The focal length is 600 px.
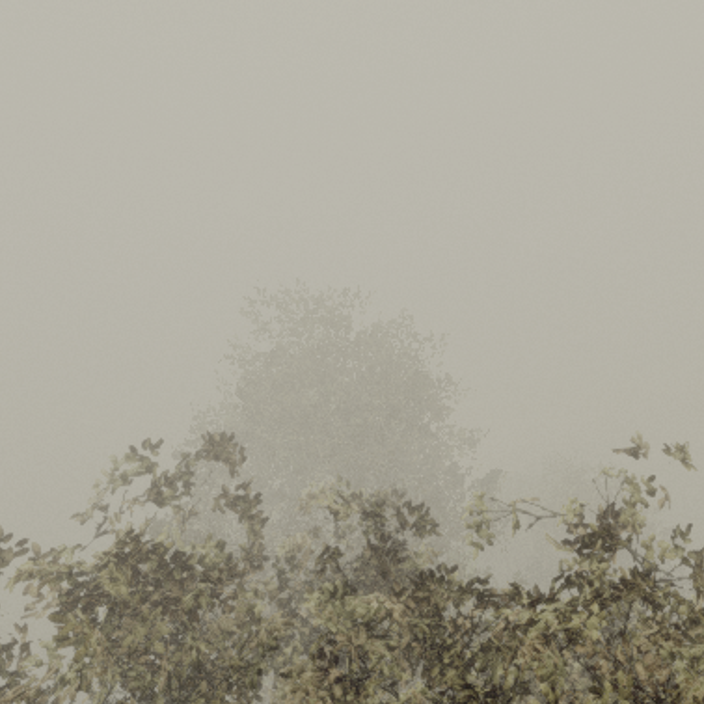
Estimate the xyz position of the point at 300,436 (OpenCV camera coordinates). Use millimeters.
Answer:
(-1672, 3130, 21631)

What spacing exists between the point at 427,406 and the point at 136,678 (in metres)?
16.2

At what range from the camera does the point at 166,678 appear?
723cm

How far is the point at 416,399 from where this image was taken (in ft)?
73.4

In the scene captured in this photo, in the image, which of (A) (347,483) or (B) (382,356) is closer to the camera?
(A) (347,483)

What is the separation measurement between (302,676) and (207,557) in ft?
7.24

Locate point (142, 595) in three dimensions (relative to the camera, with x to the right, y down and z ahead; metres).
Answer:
(-2.39, 2.88, 7.37)

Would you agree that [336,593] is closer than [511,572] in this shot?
Yes

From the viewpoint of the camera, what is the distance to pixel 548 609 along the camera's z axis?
5441 mm

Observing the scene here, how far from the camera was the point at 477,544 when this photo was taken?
6823mm

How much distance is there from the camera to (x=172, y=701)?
797 cm

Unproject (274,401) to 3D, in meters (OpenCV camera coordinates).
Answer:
(-2.68, 1.93, 22.43)

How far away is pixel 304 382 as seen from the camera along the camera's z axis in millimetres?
21807

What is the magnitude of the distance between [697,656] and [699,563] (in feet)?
3.33

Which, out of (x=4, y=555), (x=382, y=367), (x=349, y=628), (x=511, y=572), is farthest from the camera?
(x=511, y=572)

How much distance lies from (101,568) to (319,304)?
16286mm

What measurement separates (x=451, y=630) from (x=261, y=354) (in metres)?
16.0

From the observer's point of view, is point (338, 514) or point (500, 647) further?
point (338, 514)

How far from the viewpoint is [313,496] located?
1149 centimetres

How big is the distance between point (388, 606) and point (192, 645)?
2667 mm

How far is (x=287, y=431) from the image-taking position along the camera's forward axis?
21702mm

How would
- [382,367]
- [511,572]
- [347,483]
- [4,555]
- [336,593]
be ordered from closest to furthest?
[336,593] → [4,555] → [347,483] → [382,367] → [511,572]
